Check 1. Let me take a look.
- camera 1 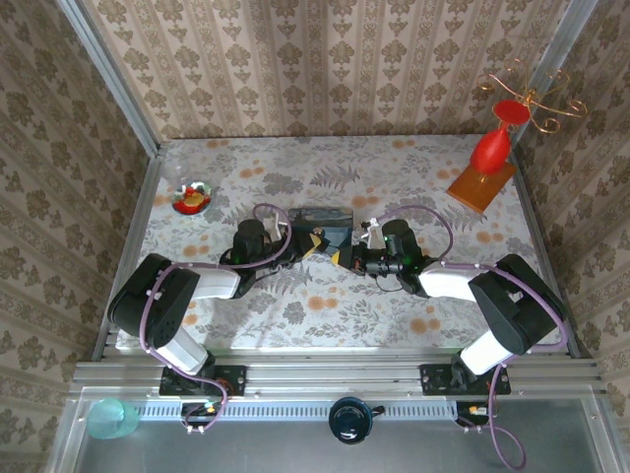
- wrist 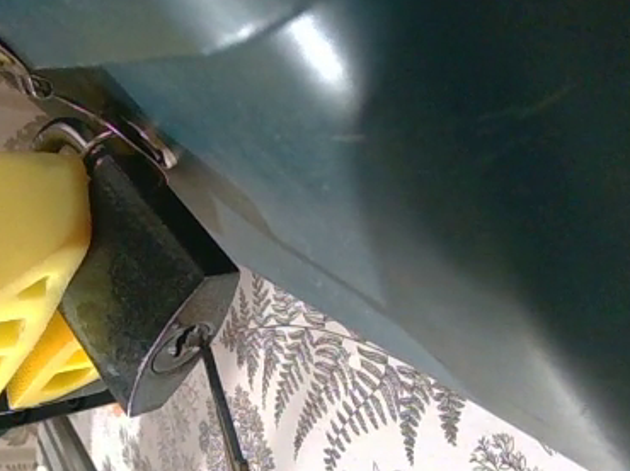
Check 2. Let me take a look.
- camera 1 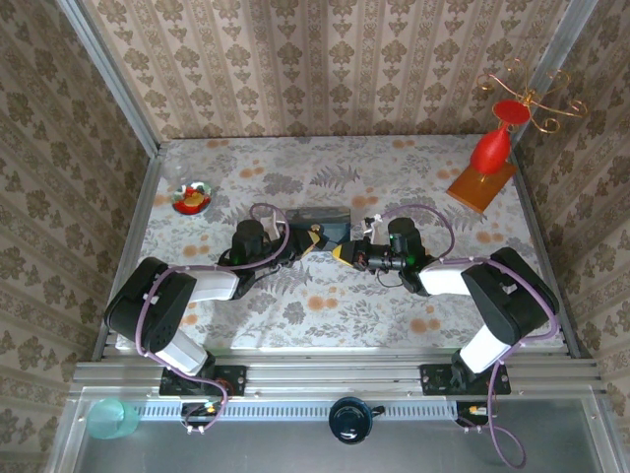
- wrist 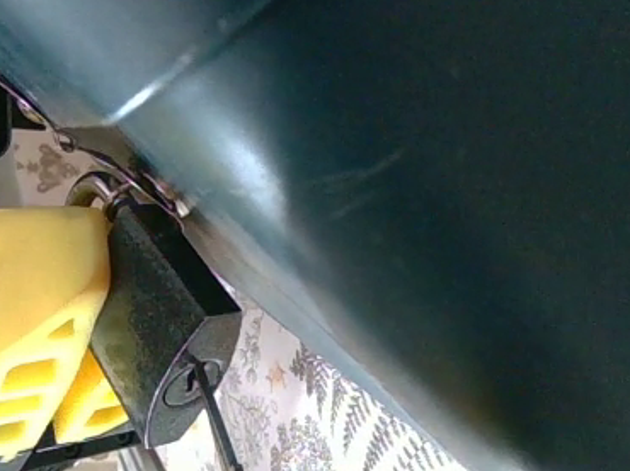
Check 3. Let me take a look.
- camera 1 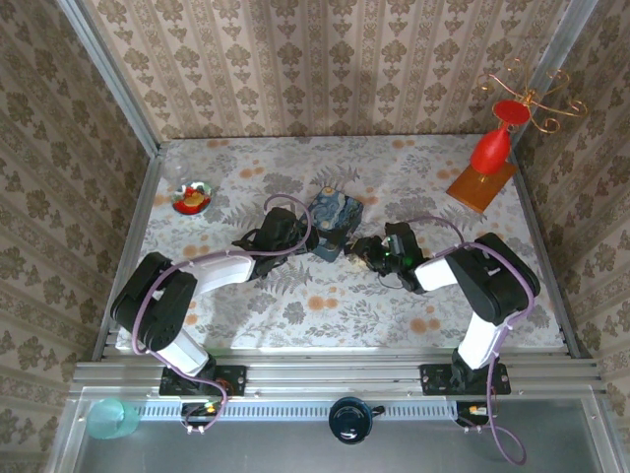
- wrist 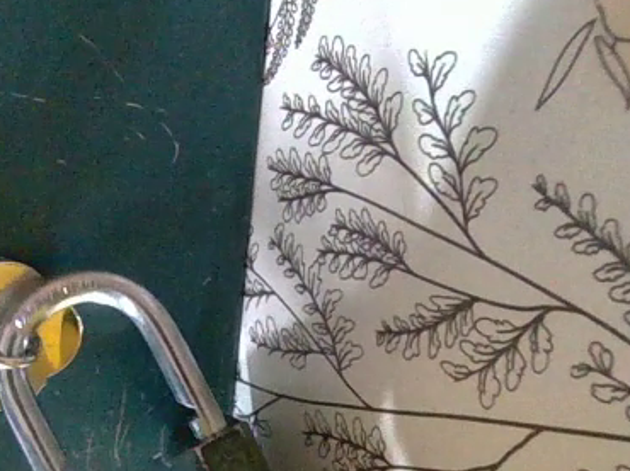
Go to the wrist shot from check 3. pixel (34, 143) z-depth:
8.7 cm.
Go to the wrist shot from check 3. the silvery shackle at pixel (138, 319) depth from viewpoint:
9.3 cm.
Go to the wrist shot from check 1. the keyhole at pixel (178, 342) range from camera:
9.8 cm.
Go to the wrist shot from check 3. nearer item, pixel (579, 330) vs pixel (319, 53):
Pixel (579, 330).
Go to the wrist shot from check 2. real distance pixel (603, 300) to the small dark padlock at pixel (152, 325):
6.9 cm.
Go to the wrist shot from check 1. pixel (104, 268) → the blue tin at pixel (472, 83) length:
7.1 cm.
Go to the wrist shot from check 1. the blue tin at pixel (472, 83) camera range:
4.6 cm.
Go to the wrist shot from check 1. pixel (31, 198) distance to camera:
9.9 cm.
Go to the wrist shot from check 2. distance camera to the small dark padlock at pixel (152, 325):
10.6 cm.
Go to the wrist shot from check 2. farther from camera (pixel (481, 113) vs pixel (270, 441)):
Pixel (270, 441).
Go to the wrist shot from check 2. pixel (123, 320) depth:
11.0 cm.
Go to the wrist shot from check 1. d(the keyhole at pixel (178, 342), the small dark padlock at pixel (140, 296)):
0.9 cm.
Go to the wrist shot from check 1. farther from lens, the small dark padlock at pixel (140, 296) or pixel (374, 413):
Pixel (374, 413).
